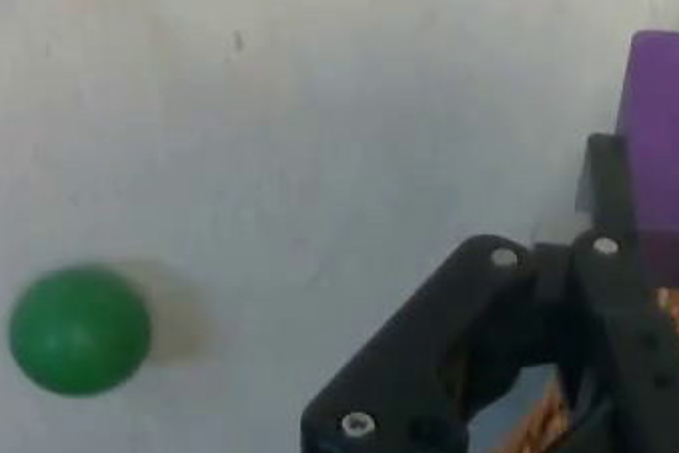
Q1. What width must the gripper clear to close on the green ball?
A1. 0.042m

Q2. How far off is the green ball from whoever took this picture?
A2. 0.392m

